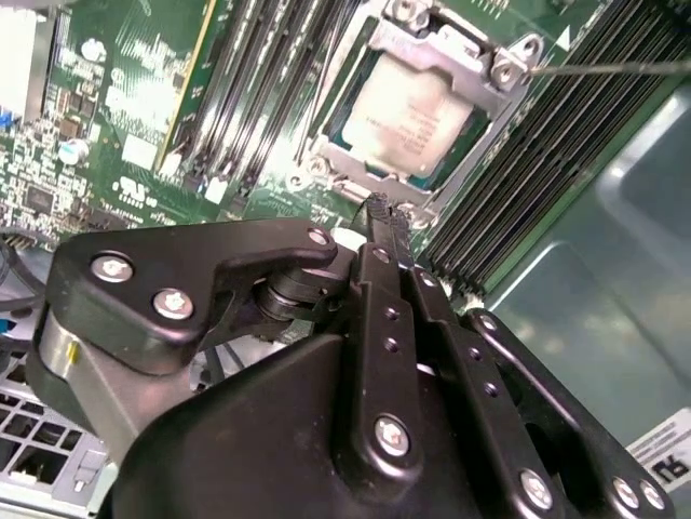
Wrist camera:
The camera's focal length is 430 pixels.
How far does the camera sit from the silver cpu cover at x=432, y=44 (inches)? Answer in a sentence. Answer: Looking through the camera, the silver cpu cover at x=432, y=44 is about 6.0 inches away.
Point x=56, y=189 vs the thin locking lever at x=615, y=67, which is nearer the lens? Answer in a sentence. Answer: In the comparison between point x=56, y=189 and the thin locking lever at x=615, y=67, the closer to the camera is the thin locking lever at x=615, y=67.
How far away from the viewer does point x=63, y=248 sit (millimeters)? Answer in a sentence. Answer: From the viewpoint of this photo, point x=63, y=248 is 70 millimeters away.
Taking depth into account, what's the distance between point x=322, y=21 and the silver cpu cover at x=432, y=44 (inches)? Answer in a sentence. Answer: The 3D distance between point x=322, y=21 and the silver cpu cover at x=432, y=44 comes to 1.7 inches.
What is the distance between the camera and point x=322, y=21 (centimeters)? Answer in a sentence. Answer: Point x=322, y=21 is at a depth of 15.9 centimeters.
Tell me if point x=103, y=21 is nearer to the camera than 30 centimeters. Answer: yes
